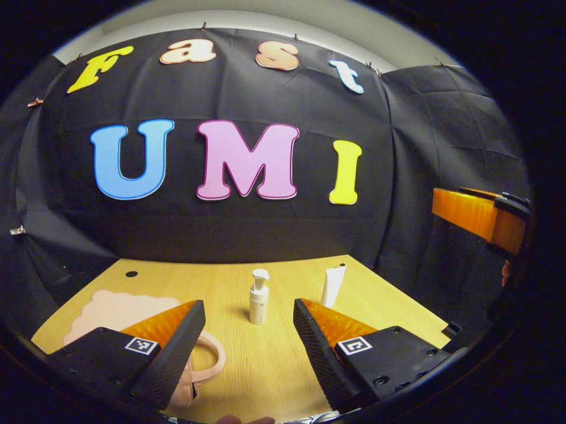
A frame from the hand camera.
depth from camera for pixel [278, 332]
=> 0.396 meters
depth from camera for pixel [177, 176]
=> 0.564 meters
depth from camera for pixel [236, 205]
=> 0.669 meters
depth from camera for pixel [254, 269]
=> 0.740 meters
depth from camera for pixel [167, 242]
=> 0.639 meters
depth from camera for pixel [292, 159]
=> 0.693 meters
